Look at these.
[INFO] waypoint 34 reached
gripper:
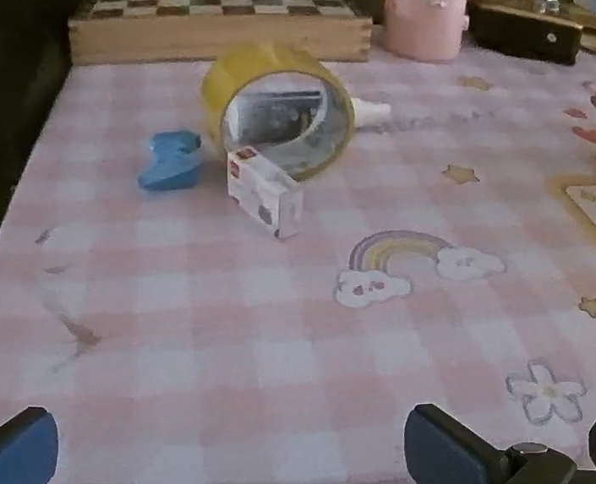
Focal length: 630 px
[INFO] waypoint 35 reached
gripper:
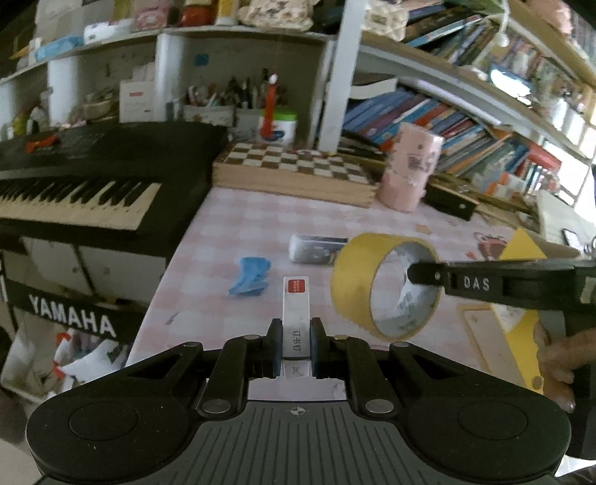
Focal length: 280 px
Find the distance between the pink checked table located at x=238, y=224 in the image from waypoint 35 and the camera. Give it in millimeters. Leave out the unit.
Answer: 384
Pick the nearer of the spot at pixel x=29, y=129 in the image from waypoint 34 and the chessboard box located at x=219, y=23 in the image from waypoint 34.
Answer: spot at pixel x=29, y=129 in the image from waypoint 34
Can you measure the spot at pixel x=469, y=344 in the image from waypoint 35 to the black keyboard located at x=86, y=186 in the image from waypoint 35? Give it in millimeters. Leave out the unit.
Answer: 629
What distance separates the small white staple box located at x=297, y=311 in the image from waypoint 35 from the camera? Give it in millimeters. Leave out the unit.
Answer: 139
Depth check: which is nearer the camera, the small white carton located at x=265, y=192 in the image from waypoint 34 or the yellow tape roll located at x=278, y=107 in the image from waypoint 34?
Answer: small white carton
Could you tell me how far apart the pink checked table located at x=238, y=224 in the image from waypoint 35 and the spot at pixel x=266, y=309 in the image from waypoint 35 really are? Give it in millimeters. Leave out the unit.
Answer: 154
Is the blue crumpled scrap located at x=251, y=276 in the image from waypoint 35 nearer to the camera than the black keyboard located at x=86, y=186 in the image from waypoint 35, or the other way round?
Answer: blue crumpled scrap
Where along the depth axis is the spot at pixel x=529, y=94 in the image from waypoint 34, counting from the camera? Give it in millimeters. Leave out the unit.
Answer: 574
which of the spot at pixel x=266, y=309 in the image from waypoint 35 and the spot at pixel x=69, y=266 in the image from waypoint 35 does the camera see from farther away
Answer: spot at pixel x=69, y=266 in the image from waypoint 35
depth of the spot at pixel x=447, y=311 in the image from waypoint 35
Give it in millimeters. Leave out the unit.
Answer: 312
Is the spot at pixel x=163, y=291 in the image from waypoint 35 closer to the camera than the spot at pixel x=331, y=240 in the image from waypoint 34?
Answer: Yes.
